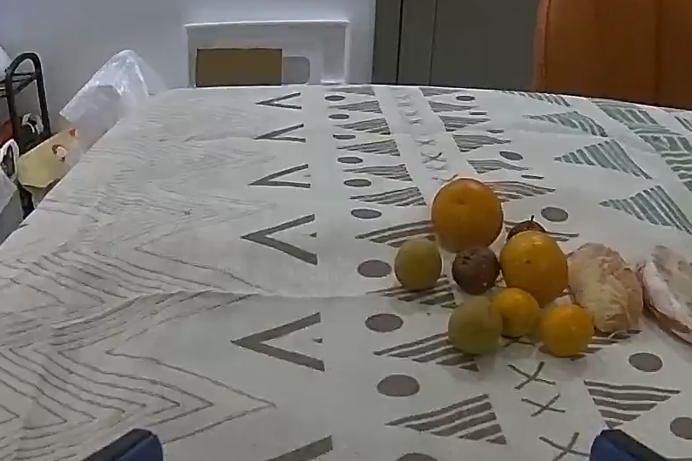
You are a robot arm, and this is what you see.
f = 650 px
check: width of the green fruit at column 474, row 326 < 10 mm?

No.

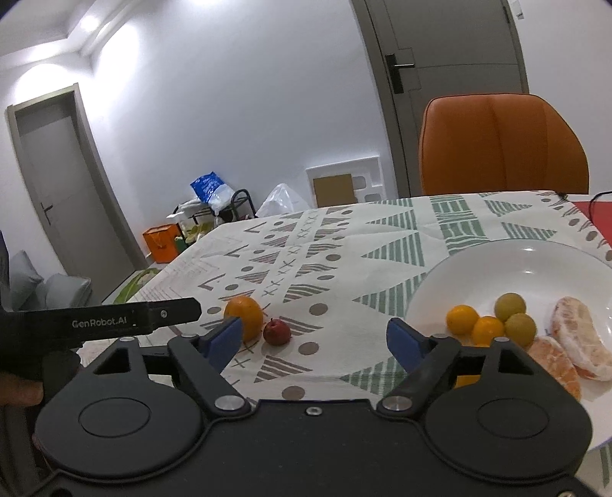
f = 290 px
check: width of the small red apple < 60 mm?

Yes.

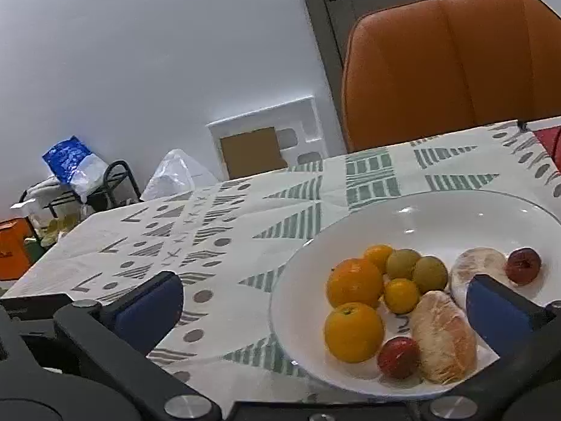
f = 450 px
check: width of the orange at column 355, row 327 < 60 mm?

Yes.

